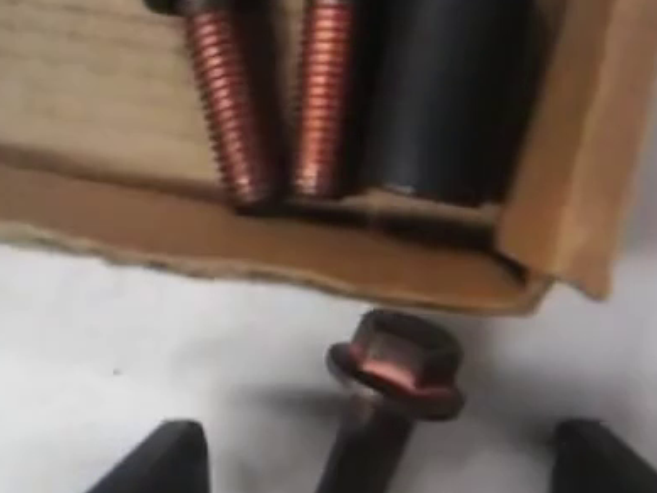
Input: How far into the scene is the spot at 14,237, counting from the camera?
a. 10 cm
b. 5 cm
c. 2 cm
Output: a. 10 cm
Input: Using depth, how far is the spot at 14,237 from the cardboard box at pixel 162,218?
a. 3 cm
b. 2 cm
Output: b. 2 cm
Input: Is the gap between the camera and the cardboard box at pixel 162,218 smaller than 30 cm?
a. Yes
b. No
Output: a. Yes
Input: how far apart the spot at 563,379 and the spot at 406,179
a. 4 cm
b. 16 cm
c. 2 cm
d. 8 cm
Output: a. 4 cm
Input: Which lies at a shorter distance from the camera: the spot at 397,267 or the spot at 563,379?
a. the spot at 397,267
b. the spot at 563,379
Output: a. the spot at 397,267
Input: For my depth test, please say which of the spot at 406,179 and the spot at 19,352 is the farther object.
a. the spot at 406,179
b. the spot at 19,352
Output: b. the spot at 19,352
